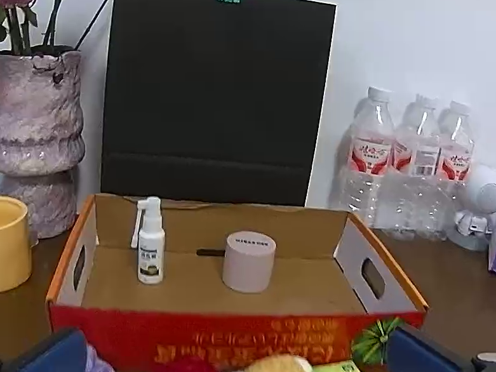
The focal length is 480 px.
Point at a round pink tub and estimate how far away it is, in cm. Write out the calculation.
Pixel: (248, 261)
Edges: (245, 293), (252, 231)
Size in the image = sqrt((252 - 245)^2 + (293 - 231)^2) = 62 px
True size ≈ 7.0 cm
Distance = focal length * true size / size in the image = 480 * 7.0 / 62 = 54.2 cm
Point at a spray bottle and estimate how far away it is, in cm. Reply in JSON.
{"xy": [150, 248], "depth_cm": 49.6}
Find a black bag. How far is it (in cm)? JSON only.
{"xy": [220, 99], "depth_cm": 53.0}
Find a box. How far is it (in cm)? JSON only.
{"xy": [236, 340], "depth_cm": 38.0}
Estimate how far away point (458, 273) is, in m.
0.624
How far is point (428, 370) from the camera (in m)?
0.112
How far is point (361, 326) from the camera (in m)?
0.391
